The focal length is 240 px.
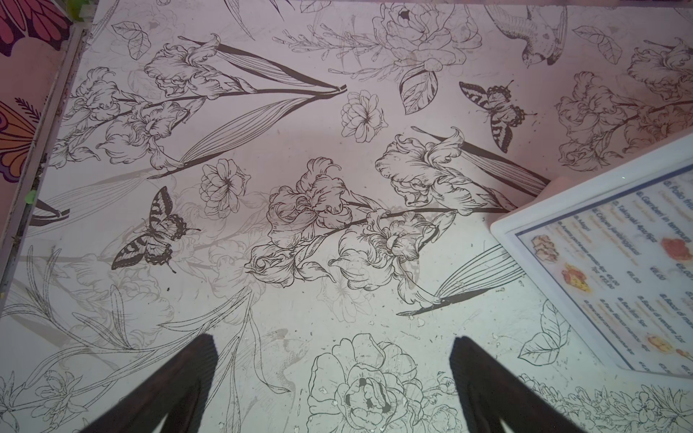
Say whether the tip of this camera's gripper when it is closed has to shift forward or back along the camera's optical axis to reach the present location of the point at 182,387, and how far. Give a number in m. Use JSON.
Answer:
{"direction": "back", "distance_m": 0.019}

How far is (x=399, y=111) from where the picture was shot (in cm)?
29.2

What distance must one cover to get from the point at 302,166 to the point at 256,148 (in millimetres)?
57

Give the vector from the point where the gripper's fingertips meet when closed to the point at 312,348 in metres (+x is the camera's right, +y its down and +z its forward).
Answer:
(-0.021, 0.071, 0.137)

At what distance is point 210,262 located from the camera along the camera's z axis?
0.25 metres

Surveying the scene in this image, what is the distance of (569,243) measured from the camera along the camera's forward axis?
0.21 metres

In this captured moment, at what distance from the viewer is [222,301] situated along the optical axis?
0.792ft

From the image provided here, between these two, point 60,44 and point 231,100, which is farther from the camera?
point 60,44

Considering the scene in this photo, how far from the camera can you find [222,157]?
27.7cm

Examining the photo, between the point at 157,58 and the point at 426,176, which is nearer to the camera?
the point at 426,176

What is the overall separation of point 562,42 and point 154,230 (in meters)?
0.54

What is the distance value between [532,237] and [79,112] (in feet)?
1.68

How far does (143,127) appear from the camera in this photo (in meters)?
0.29

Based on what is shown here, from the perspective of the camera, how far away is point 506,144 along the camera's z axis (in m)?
0.28

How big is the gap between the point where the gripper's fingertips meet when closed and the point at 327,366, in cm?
15.9

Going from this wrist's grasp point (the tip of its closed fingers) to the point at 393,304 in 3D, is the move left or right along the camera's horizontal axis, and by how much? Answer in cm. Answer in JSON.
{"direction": "right", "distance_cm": 5.9}

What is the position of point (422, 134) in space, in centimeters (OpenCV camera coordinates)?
(10.3, -8.6, 28.5)

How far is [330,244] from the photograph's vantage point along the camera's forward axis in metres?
0.26

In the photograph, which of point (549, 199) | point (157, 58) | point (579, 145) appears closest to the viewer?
point (549, 199)

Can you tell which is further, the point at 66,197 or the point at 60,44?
the point at 60,44

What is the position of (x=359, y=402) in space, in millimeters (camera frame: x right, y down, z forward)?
(23, 162, 222)

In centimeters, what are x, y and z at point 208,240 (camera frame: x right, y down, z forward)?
(-13.2, 2.8, 25.5)

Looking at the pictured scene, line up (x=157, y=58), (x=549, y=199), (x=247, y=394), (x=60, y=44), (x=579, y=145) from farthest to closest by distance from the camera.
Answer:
(x=60, y=44) > (x=157, y=58) > (x=579, y=145) > (x=247, y=394) > (x=549, y=199)

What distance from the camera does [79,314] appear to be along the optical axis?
0.24 metres

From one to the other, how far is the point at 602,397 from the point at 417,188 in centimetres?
24.6

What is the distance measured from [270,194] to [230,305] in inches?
4.43

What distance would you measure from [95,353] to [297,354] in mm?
191
